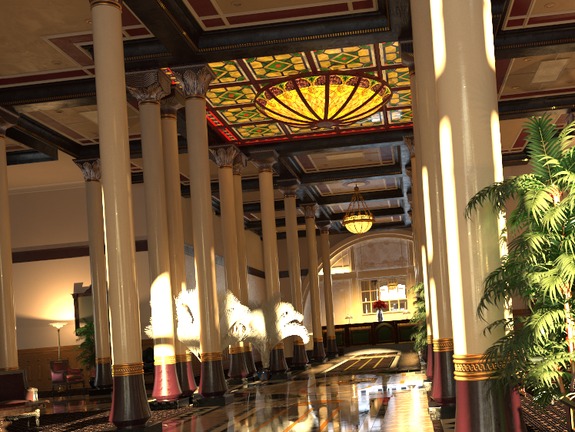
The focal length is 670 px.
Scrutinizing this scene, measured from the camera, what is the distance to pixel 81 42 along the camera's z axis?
39.5ft

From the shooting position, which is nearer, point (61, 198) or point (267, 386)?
point (267, 386)

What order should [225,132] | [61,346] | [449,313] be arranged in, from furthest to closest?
[61,346], [225,132], [449,313]

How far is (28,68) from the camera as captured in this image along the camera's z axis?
13.0 meters

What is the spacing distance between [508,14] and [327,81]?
12.0 ft

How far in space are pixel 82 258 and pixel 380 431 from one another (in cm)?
1618

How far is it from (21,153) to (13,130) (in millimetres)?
1979

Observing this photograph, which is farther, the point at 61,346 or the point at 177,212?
the point at 61,346

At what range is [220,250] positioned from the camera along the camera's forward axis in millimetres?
26402

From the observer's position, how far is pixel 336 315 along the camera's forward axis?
1296 inches

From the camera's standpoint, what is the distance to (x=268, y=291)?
1723 centimetres

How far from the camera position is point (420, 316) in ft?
38.2

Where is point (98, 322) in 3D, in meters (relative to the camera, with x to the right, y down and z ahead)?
(-4.67, 2.67, 17.05)

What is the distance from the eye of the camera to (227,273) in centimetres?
1664

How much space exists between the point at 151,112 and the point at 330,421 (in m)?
6.82

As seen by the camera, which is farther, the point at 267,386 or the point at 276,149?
the point at 276,149

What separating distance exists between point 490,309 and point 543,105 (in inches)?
530

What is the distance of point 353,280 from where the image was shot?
3296 centimetres

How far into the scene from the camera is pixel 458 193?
3.77 meters

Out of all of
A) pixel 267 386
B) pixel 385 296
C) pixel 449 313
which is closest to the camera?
pixel 449 313

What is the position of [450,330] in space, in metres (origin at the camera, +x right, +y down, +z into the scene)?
(1.90, 1.32, 7.53)

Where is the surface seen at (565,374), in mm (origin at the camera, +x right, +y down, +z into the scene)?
(1351, 754, 3045)

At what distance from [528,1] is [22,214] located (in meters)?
16.5
